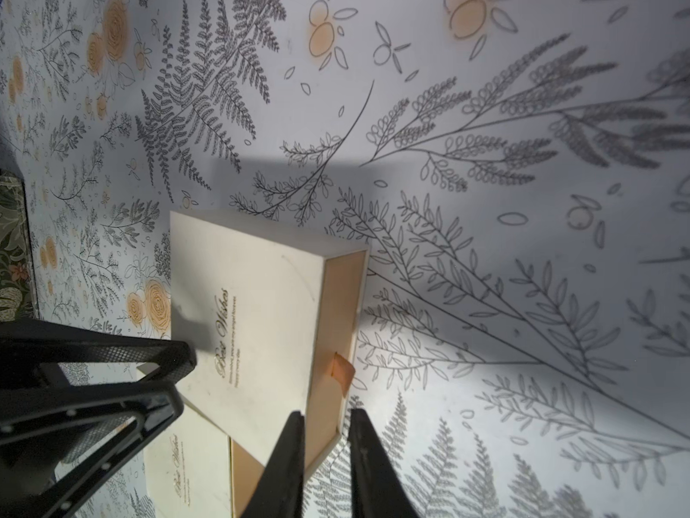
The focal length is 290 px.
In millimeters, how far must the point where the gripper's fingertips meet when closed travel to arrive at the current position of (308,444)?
30

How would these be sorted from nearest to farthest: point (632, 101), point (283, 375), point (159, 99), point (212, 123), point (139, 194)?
point (632, 101) → point (283, 375) → point (212, 123) → point (159, 99) → point (139, 194)

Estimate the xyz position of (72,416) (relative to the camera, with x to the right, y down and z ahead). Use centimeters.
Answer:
(-9.5, 5.1, 9.3)

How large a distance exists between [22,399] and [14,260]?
49.2 centimetres

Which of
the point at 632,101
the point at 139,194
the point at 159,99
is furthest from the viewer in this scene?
the point at 139,194

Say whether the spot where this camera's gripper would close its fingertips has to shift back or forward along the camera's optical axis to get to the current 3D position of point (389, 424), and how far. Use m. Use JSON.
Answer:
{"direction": "forward", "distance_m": 0.036}

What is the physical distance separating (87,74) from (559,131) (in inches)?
13.54

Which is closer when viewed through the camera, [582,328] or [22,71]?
[582,328]

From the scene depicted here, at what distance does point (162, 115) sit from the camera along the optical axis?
0.618 ft

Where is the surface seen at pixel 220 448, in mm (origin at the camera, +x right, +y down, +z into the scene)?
(-62, 87, 138)

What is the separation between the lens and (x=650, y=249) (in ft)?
0.275

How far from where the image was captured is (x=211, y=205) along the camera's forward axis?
17.4 centimetres

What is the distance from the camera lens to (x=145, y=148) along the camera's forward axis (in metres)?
0.205

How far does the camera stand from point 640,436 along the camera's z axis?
0.295 ft

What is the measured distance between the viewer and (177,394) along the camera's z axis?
0.110 m

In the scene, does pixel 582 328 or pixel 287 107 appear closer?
pixel 582 328

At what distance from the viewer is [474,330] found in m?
0.108

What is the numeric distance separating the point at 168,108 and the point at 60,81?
0.664 feet

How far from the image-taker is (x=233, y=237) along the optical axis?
4.50 inches

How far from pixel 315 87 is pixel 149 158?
15.1 cm

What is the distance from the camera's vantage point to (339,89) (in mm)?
121

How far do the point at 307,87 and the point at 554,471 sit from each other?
6.44 inches

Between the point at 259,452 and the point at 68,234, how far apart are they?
14.04 inches

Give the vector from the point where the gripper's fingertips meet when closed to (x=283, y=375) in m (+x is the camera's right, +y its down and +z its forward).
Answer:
(-0.017, -0.010, 0.014)

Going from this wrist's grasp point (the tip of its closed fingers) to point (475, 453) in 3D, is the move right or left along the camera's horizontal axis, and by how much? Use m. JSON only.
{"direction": "right", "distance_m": 0.055}

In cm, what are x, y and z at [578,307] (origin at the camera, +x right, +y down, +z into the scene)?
(7.0, 1.4, 9.3)

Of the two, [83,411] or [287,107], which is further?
[287,107]
